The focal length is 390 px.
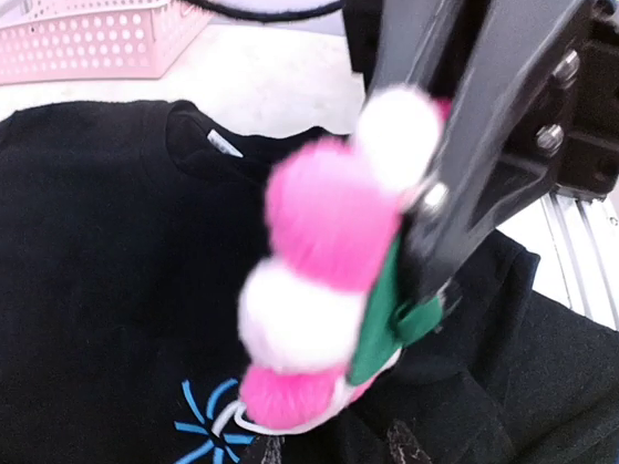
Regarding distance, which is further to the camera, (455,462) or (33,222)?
(33,222)

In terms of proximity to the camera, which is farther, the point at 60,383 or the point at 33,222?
the point at 33,222

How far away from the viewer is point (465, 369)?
18.9cm

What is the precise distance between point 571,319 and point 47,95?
52.1 centimetres

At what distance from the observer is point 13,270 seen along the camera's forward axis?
208 mm

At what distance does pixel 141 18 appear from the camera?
29.8 cm

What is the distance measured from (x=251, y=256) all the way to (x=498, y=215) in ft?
0.563

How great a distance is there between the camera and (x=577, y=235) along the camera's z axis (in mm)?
267

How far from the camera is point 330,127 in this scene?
322 millimetres

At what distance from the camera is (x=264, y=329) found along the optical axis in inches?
1.82

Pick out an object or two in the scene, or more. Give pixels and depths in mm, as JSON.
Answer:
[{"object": "white tag", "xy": [225, 143], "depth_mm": 277}]

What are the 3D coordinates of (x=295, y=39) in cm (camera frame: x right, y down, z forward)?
(-1.9, -23.0, 43.0)

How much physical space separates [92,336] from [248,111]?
22.4 centimetres

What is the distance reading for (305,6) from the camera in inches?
19.02

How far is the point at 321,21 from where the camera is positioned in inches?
18.59

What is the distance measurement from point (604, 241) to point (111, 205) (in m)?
0.385

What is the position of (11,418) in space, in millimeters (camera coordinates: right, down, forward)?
(-164, 99, 153)

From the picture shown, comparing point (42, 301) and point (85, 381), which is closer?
point (85, 381)
